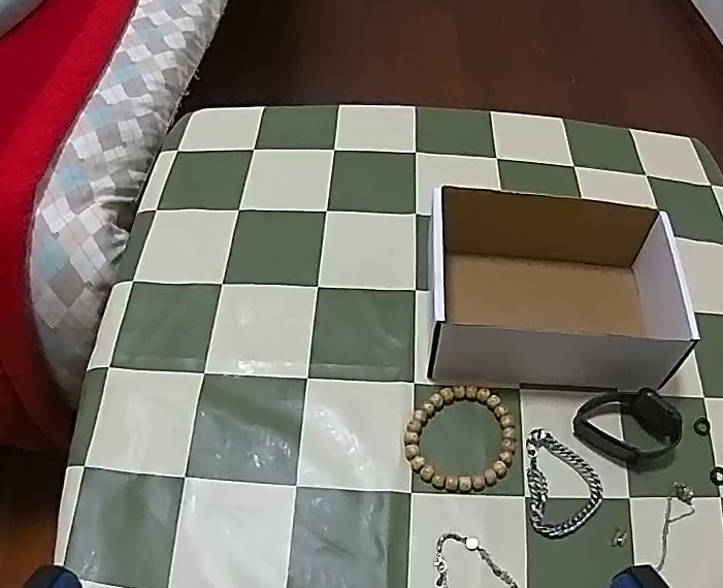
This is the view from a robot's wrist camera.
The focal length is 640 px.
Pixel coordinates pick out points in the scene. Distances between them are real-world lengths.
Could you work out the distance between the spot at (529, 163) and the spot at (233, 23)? 1.28 meters
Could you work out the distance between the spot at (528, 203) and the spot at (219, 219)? 0.26 meters
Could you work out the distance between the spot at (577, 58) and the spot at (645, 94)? 0.20 meters
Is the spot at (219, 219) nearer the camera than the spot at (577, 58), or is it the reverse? the spot at (219, 219)
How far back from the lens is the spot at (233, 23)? 1.59 meters
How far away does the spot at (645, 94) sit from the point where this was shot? 1.43 meters
